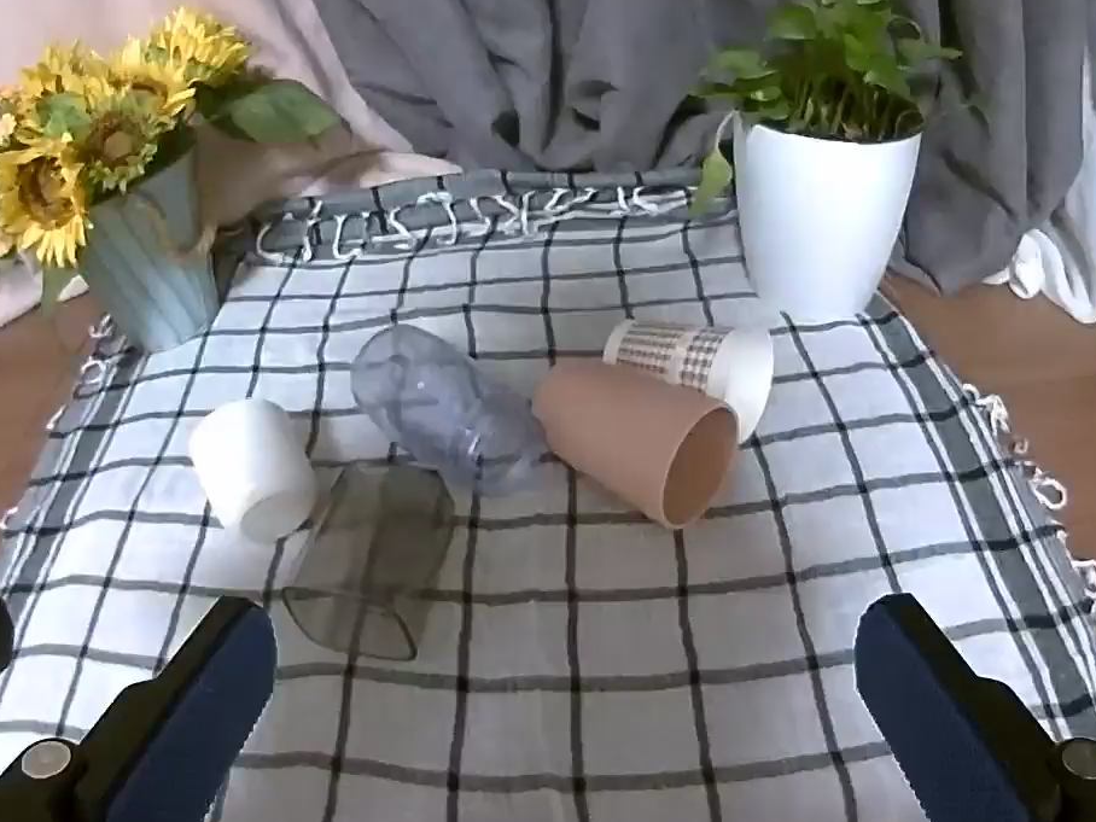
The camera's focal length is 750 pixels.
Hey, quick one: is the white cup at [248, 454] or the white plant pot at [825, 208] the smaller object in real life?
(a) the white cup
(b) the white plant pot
a
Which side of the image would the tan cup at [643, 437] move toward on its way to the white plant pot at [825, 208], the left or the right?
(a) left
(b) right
b
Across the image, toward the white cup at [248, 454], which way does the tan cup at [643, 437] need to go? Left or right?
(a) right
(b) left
b
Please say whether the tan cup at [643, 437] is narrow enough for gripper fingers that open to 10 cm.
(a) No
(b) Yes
b
